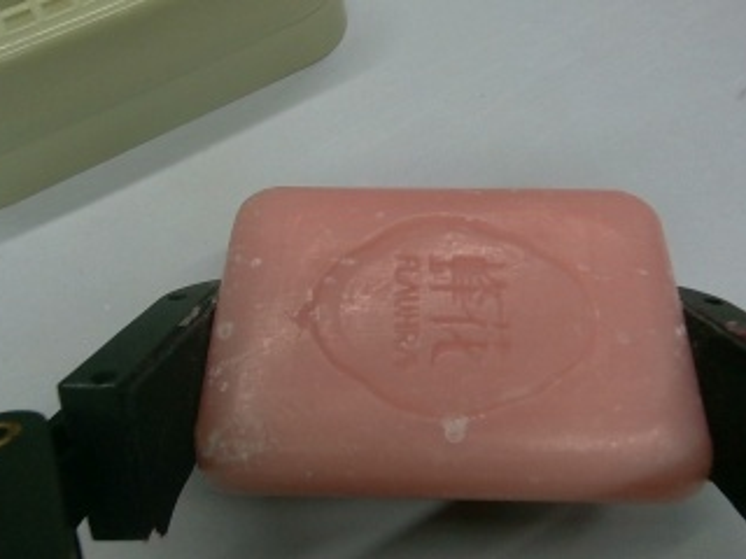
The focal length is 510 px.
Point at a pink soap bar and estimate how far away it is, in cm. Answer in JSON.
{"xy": [451, 343], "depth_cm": 7.3}
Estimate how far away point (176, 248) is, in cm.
11.8
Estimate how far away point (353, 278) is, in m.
0.077
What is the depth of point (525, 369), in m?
0.071
